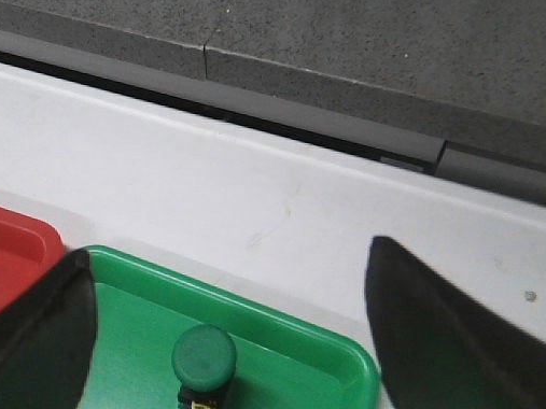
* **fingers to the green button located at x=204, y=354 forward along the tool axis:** 15.1cm.
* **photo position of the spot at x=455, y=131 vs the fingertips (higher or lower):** Higher.
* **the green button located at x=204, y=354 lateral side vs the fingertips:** Left.
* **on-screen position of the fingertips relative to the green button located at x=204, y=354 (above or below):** Above.
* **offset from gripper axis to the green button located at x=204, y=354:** Left: 1.6cm / down: 15.8cm.
